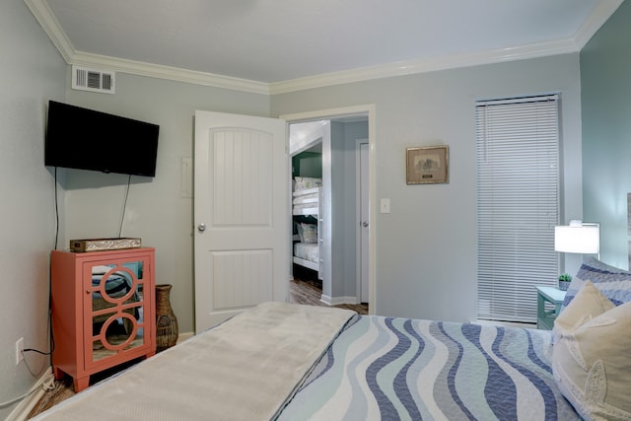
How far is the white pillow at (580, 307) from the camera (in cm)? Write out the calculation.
Endpoints: (553, 340), (614, 304)
Physical size ≈ 22.8 cm
Apparent size = √((614 - 553)² + (340 - 304)²) = 71 px
Focal length ≈ 330 px
Distance = focal length × physical size / apparent size = 330 × 22.8 / 71 = 106.0 cm
